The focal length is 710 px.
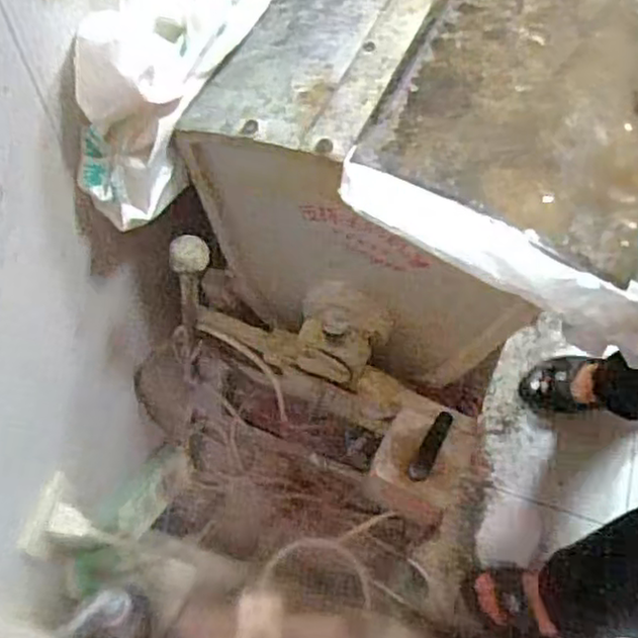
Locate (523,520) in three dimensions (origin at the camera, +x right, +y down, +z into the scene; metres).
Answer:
(0.330, 0.325, 1.154)

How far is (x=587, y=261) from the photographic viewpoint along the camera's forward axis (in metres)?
0.559

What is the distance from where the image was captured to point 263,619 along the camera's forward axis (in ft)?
2.818

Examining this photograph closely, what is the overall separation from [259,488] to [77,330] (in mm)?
509

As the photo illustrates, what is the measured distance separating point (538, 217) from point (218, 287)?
410 millimetres

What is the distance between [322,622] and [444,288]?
463 millimetres

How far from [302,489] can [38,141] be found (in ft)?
2.527

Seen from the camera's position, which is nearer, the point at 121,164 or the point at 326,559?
the point at 121,164

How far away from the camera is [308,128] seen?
58.1cm

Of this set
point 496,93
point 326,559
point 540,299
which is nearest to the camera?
point 540,299

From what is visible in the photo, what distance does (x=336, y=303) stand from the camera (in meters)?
0.753

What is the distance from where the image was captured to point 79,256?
679 millimetres

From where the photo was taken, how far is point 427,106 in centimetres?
59.1

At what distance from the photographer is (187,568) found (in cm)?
97.8

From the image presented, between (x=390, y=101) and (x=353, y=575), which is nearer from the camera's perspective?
(x=390, y=101)

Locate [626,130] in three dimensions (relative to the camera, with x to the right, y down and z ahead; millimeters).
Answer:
(267, -163, 613)

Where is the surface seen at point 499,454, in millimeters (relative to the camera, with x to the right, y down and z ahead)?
(307, 230, 1211)

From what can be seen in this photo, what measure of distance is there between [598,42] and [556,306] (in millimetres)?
275

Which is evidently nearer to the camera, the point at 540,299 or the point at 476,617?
the point at 540,299

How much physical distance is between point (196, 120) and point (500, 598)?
2.784ft

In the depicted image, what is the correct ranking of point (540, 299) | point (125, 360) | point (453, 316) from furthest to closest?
point (125, 360) > point (453, 316) > point (540, 299)

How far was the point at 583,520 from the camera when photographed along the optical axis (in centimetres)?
115.3

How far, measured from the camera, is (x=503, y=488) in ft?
3.881
